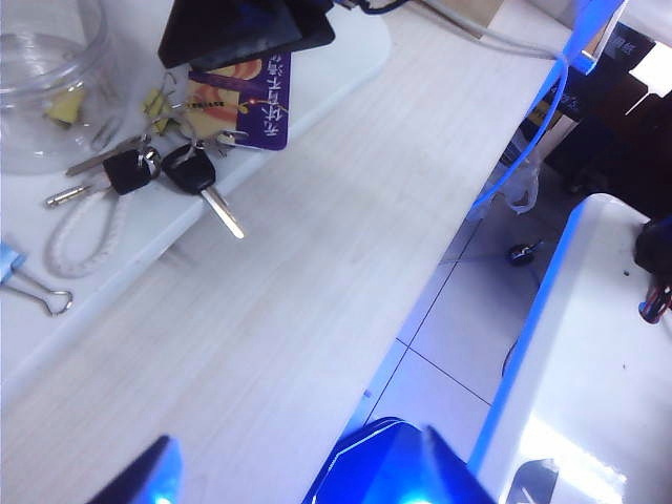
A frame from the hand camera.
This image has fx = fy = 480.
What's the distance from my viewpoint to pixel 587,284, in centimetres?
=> 40.0 centimetres
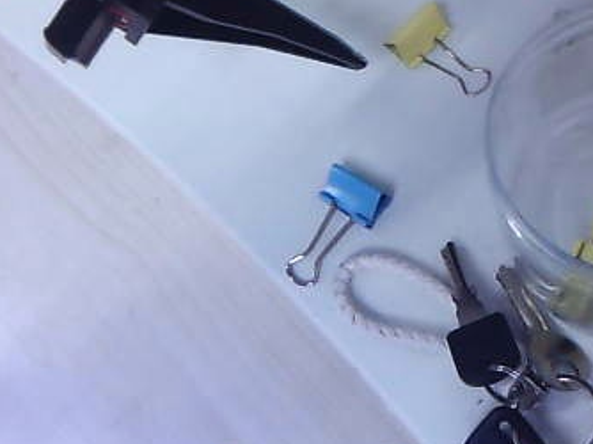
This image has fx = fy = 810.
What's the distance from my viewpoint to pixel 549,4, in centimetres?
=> 32.9 centimetres
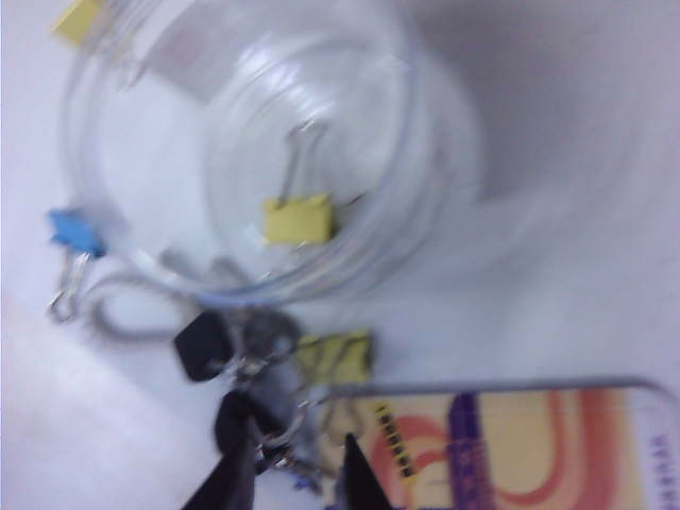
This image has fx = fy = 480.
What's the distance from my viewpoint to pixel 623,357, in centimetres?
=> 14.6 centimetres
